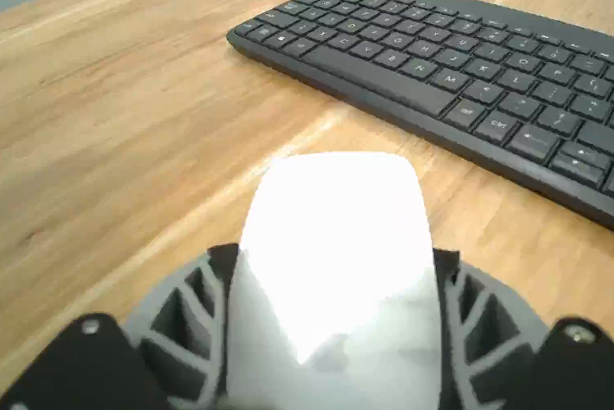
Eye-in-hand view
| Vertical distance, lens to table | 11cm. |
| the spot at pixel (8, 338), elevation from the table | 0cm. |
